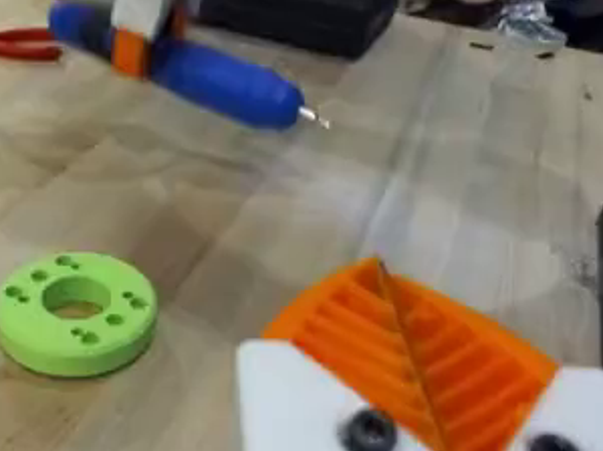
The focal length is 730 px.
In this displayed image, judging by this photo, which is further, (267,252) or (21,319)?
(267,252)

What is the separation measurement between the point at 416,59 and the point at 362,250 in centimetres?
39.0

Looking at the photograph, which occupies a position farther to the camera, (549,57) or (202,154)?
(549,57)

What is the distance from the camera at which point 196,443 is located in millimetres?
344

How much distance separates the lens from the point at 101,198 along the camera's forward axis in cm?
50.9

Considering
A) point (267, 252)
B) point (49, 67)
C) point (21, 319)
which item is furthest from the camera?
point (49, 67)

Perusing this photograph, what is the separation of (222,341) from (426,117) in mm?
373

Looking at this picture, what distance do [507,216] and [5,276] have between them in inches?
14.25

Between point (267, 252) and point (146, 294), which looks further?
point (267, 252)

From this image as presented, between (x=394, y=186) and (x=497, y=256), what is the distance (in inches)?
3.96

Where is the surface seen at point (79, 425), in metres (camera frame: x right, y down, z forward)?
(-0.107, 0.097, 0.340)

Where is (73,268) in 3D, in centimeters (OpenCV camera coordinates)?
(-13.0, 2.5, 40.5)

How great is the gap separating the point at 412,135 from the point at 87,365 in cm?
39.7

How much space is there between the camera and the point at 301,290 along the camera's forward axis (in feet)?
1.503

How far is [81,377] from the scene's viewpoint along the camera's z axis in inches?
14.39

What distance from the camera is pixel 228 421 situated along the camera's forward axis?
1.178ft

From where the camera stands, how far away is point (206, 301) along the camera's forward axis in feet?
1.425

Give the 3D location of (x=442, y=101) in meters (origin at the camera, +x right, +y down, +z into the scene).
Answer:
(0.133, -0.118, 0.736)

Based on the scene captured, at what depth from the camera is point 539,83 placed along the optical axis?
811 mm

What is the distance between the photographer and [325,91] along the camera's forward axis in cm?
72.2

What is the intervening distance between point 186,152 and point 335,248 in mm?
160

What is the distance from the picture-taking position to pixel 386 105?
0.713 m

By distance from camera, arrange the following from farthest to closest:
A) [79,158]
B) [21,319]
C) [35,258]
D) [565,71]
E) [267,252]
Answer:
[565,71], [79,158], [267,252], [35,258], [21,319]
